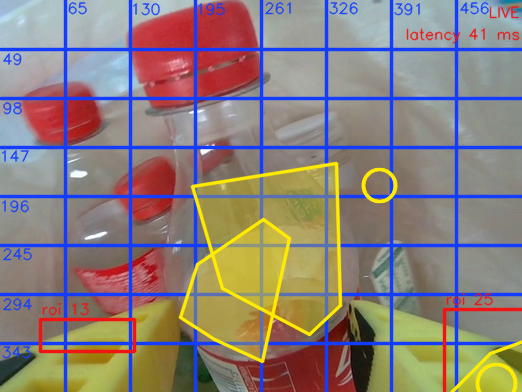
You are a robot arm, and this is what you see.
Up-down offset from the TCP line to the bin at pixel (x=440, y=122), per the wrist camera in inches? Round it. up by 2 inches
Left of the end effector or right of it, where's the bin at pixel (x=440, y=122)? right
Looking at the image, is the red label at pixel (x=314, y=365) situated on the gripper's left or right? right
